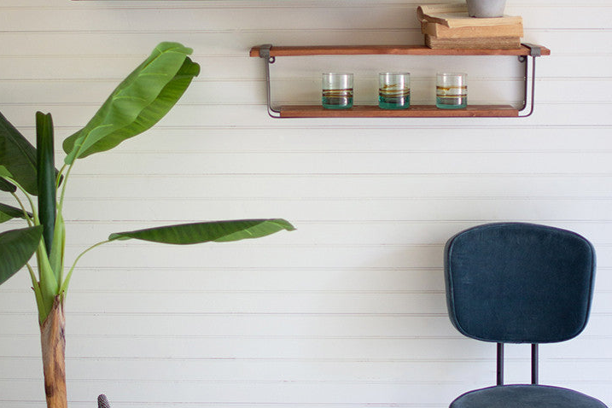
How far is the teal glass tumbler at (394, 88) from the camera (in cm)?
268.4
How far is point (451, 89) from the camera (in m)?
2.658
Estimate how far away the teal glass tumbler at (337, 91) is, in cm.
270.1
